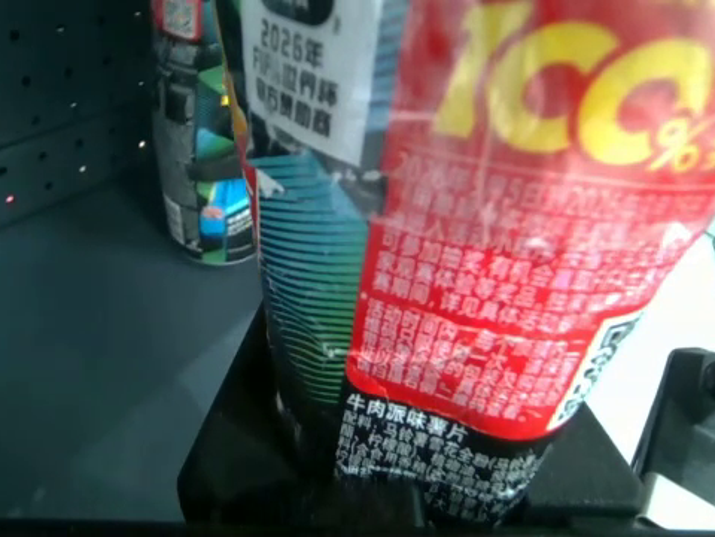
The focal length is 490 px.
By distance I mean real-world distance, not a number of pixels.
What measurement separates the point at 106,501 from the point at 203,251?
154mm

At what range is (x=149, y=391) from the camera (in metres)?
0.258

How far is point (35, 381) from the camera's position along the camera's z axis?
0.242 m

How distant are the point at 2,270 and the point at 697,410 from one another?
0.623 meters

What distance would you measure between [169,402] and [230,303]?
7.7 cm

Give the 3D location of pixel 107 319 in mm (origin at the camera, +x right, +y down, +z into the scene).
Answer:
(-145, 30, 277)

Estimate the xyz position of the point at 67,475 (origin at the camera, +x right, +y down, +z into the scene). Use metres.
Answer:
(-0.136, 0.097, 0.220)

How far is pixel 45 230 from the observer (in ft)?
0.987

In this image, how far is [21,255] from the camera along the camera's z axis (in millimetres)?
284

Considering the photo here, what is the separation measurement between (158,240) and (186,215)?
0.149ft

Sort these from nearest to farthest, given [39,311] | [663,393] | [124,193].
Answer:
[39,311], [124,193], [663,393]

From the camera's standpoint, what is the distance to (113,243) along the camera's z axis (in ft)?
1.024

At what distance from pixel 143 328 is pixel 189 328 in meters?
0.026

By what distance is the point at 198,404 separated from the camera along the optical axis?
261 mm

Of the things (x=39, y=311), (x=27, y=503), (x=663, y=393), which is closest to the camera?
(x=27, y=503)

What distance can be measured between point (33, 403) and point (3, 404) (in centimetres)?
1.3

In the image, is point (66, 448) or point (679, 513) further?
point (679, 513)

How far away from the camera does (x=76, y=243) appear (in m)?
0.302

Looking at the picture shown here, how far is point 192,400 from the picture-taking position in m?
0.261

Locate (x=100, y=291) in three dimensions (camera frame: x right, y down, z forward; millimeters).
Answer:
(-155, 14, 287)

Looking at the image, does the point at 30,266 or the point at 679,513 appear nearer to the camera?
the point at 30,266

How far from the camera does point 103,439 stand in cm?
23.5

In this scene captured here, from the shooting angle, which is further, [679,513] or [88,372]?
[679,513]
